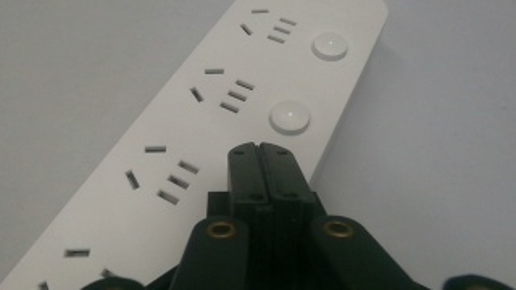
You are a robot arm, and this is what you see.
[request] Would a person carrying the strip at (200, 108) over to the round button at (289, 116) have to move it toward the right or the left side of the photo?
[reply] right
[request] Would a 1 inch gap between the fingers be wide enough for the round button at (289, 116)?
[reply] yes
